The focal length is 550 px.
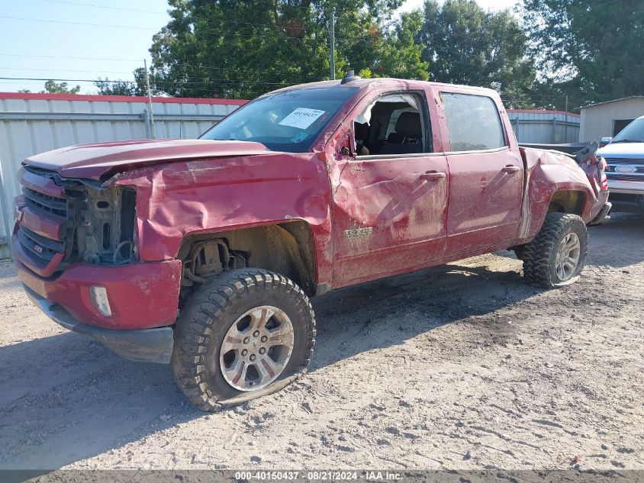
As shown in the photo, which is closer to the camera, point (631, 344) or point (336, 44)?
point (631, 344)

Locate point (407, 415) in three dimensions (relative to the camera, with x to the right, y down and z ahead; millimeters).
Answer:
(509, 1040, 3271)

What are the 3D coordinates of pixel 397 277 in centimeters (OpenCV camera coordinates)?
(87, 41, 625)

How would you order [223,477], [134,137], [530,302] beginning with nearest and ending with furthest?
[223,477], [530,302], [134,137]

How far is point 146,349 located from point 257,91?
921 inches

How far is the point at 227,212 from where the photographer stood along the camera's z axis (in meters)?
3.16

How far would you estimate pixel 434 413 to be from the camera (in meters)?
3.29

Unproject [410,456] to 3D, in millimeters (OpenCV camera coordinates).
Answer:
(463, 1122, 2851)

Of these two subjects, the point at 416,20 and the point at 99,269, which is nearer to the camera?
the point at 99,269

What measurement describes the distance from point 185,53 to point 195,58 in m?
0.57

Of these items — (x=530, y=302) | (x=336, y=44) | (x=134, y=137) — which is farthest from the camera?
(x=336, y=44)

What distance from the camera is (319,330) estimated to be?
4.70 meters

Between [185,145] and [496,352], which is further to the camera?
[496,352]

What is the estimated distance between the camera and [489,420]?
320 centimetres

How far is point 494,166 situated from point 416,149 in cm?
77

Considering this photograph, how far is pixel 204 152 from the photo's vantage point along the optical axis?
10.4 ft

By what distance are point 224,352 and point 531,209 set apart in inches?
136

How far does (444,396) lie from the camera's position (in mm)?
3507

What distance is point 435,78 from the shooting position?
43.1 m

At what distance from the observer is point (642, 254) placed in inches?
294

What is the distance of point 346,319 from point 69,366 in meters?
2.29

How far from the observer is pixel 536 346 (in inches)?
170

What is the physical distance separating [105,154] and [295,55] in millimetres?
22130
